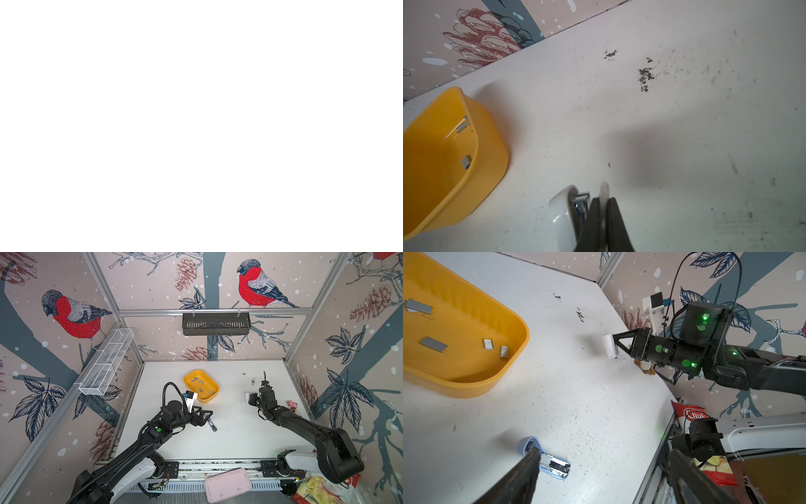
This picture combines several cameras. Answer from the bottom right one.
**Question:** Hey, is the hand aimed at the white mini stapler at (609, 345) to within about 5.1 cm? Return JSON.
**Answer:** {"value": true}

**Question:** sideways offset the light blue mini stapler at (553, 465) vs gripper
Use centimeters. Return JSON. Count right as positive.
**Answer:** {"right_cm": -8.1}

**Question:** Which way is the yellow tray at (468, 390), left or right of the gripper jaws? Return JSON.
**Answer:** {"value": "left"}

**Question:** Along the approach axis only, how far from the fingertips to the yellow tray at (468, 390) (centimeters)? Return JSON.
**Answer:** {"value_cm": 9.9}

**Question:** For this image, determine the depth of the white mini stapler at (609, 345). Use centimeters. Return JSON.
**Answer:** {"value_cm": 36.0}

